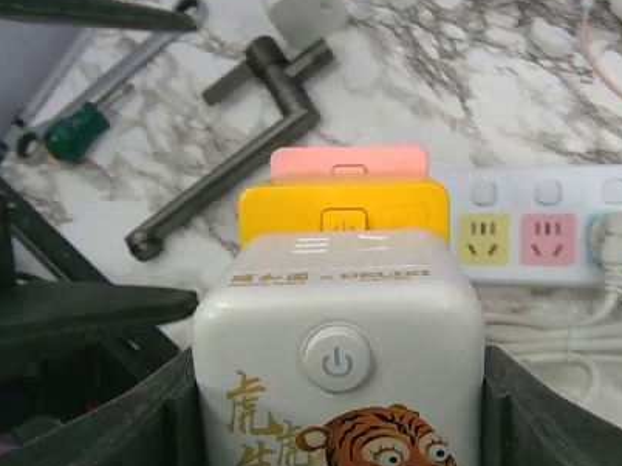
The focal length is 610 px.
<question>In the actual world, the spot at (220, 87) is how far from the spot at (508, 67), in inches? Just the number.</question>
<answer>9</answer>
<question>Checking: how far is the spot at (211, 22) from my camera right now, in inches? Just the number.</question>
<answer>23</answer>
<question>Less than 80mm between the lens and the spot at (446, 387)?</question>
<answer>no</answer>
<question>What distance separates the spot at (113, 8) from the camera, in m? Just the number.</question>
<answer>0.19</answer>
